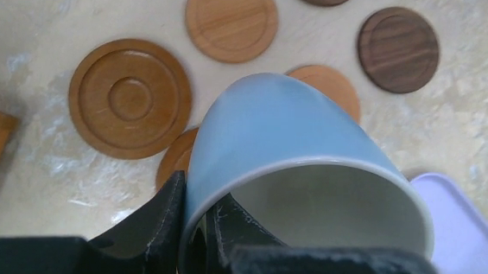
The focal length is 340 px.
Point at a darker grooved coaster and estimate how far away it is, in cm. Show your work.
Location: (398, 51)
Opposite edges: (398, 8), (398, 92)
Size in the image = 92 − 8 = 84 px
Real size ≈ 8.9 cm
Distance = focal length × real size / size in the image = 340 × 8.9 / 84 = 36.0 cm
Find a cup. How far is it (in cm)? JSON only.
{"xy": [277, 146], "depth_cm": 9.8}
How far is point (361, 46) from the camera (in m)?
0.336
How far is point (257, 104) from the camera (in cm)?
13.1
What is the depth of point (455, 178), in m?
0.344
